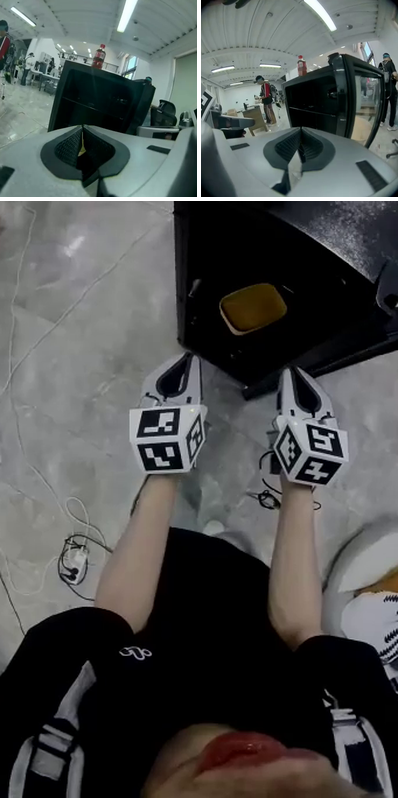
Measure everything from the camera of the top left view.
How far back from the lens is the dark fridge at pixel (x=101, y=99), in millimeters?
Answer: 390 mm
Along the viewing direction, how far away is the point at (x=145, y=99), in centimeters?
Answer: 28.8 cm
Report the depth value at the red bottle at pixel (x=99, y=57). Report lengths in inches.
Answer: 13.4 in
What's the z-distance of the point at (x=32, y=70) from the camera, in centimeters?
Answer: 228.1 cm
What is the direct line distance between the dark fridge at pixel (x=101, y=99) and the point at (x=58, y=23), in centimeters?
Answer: 319.6 cm
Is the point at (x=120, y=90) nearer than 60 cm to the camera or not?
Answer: yes
